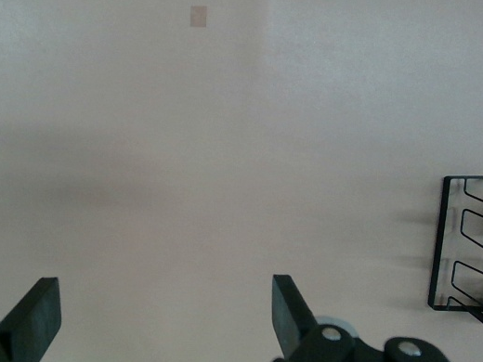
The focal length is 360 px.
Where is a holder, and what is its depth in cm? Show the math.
Location: (457, 245)
Edges: (456, 175), (456, 310)
Apparent size = 310 - 175 = 135 px
Actual size: about 22.9 cm
Depth = focal length * actual size / apparent size = 360 * 22.9 / 135 = 61.1 cm
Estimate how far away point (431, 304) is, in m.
0.598
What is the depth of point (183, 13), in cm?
52.7
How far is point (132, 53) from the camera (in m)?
0.537
